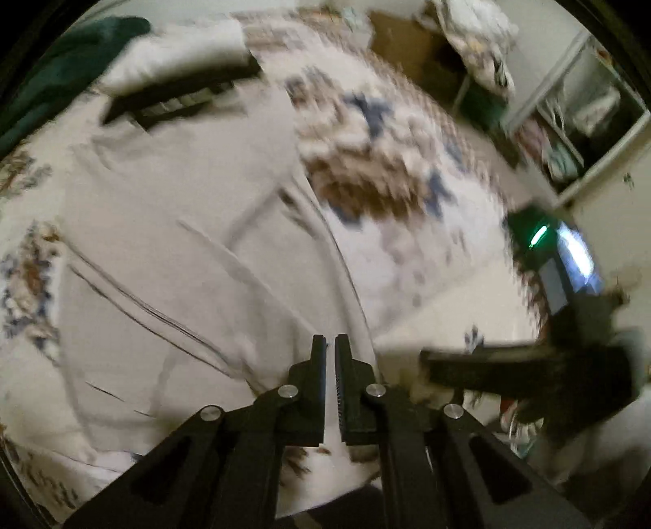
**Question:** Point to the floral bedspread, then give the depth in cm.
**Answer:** (391, 191), 25.9 cm

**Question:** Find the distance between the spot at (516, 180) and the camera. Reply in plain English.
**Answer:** The spot at (516, 180) lies at roughly 137.5 cm from the camera.

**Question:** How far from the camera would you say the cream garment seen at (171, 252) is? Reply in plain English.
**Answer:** Seen from the camera, the cream garment seen at (171, 252) lies at a depth of 18.0 cm.

